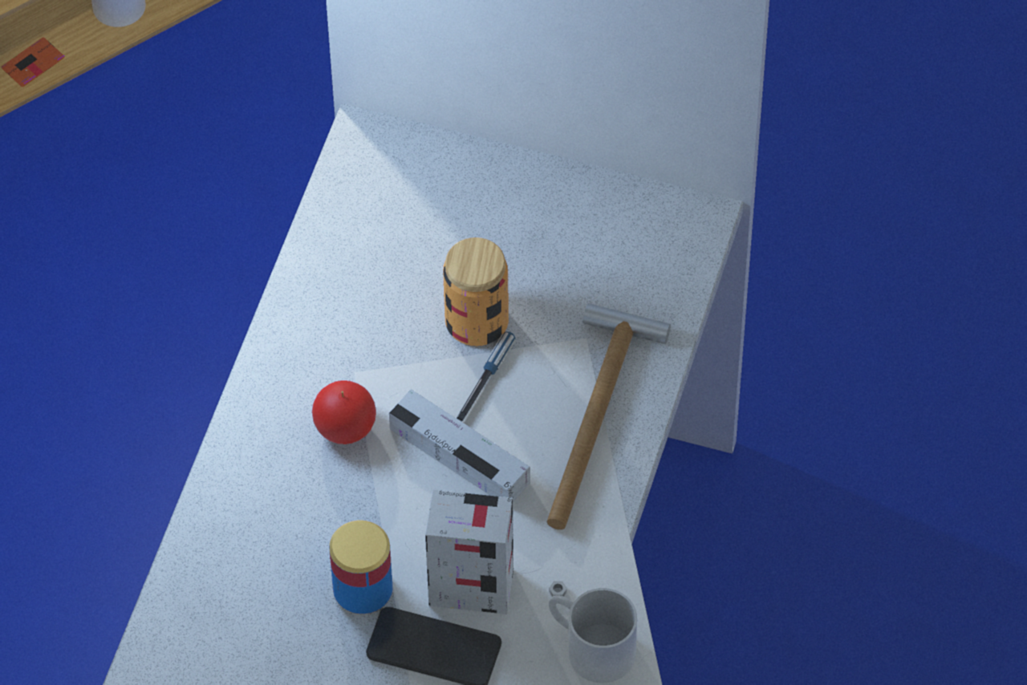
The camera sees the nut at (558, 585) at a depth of 4.90 m.
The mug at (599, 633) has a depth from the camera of 4.87 m.
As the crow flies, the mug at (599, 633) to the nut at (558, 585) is 0.08 m.
